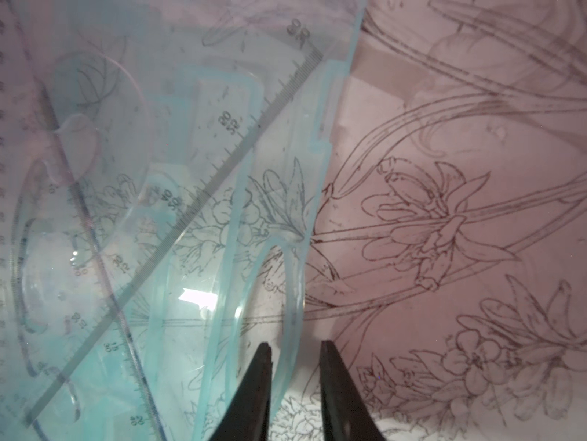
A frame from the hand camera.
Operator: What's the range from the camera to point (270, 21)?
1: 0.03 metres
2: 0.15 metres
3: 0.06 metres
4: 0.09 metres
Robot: 4
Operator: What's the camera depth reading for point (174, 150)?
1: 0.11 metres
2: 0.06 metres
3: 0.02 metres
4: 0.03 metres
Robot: 1
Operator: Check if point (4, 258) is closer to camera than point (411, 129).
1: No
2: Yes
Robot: 1
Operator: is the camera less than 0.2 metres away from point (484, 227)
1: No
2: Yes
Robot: 2
